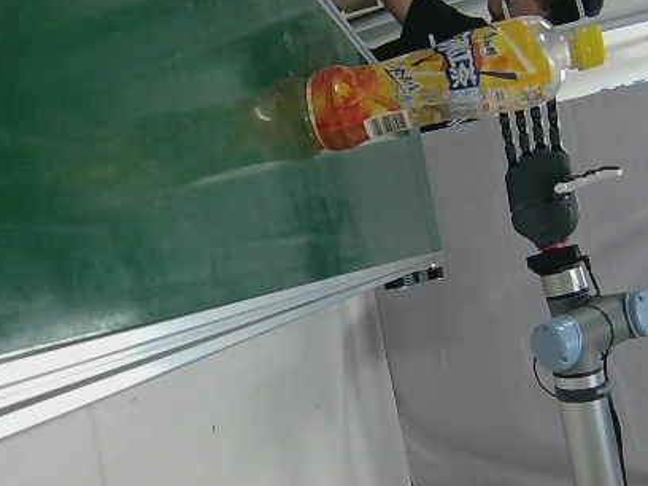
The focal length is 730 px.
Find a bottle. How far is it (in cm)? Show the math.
Location: (505, 65)
Opposite edges: (443, 41), (464, 118)
Apparent size = √((464 − 443)² + (118 − 41)²) = 80 px
Physical size ≈ 6.2 cm
Distance from the camera = focal length × physical size / apparent size = 730 × 6.2 / 80 = 56.6 cm
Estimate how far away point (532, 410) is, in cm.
157.7
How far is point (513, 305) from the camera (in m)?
1.572
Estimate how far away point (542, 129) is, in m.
1.250
